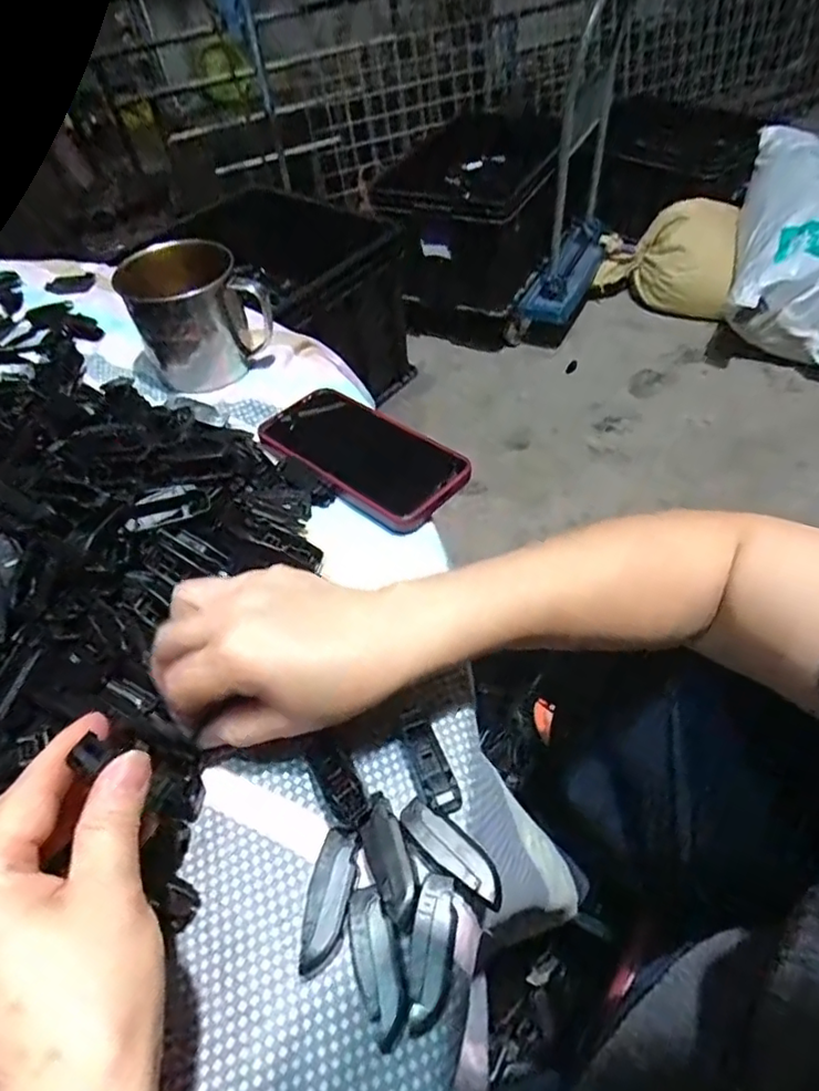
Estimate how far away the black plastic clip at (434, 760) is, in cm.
29.7
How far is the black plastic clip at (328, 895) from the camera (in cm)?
26.5
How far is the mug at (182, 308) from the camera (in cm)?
51.8
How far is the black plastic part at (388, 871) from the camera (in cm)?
26.9
